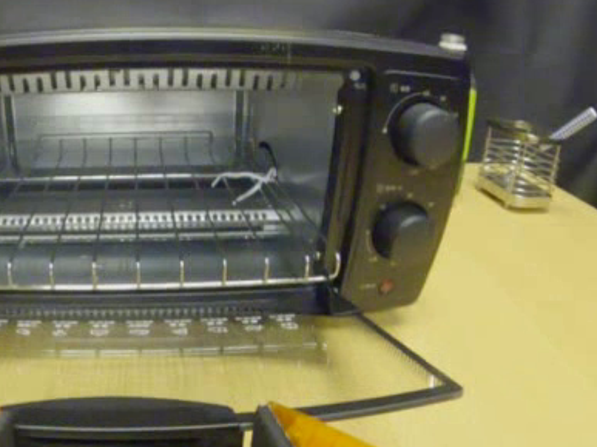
Estimate the distance from the camera to pixel (437, 130). Give it in centimetres. Just the number.
Answer:
24.4
Is pixel (403, 165) or pixel (354, 336) the nearer one?
Answer:
pixel (403, 165)
Which has the lower depth value, pixel (253, 63) or pixel (360, 356)?
Answer:
pixel (253, 63)
Could you tell me how far apart pixel (253, 63) and pixel (354, 336) really are, in centimetres? Just the number.
Answer:
19.2
